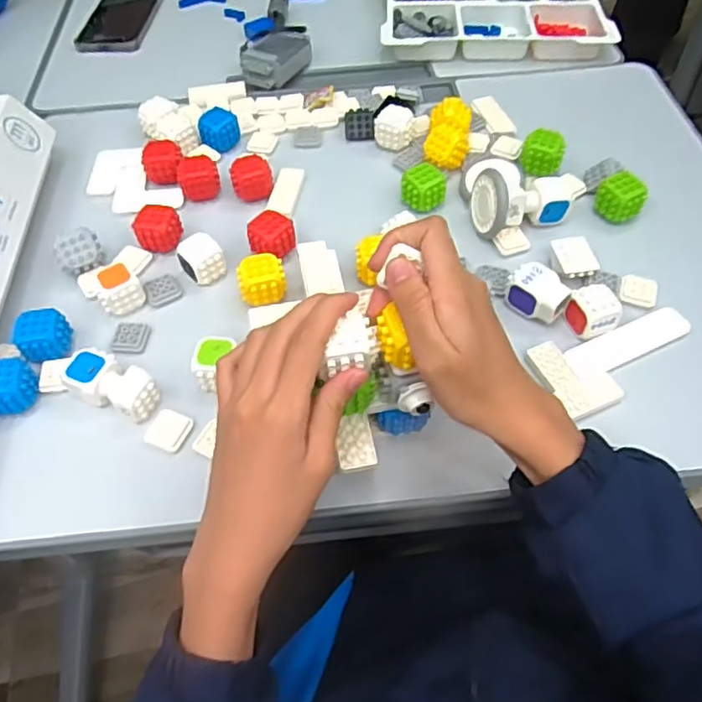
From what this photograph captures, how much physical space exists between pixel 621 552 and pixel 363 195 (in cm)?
38.9

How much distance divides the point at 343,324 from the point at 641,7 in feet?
5.39

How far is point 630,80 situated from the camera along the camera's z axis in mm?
665

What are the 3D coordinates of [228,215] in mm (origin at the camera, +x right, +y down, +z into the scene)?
(-114, -127, 570)

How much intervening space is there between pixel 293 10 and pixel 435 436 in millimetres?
657

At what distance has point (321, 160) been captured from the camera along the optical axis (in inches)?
24.54

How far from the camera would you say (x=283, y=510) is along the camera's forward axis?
0.32 meters

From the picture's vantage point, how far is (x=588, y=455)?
34.0cm

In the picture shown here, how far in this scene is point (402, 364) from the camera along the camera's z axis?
0.35m

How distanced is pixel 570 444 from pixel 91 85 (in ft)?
2.21

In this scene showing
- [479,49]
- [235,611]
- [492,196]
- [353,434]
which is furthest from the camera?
[479,49]

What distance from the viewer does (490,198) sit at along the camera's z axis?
0.52 m

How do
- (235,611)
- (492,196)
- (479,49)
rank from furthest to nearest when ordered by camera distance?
(479,49) > (492,196) > (235,611)

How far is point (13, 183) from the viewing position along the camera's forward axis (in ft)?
1.77

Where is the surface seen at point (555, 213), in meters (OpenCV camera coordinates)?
(0.182, -0.122, 0.542)

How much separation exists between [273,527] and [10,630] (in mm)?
874

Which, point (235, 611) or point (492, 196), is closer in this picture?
point (235, 611)

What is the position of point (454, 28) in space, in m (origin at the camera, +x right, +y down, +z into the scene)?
(0.126, -0.394, 0.743)

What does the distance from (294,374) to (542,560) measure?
18.1cm

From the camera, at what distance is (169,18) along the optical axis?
81.5 centimetres

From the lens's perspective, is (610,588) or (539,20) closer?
(610,588)

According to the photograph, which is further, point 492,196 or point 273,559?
point 492,196

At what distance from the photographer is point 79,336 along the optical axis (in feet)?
1.65
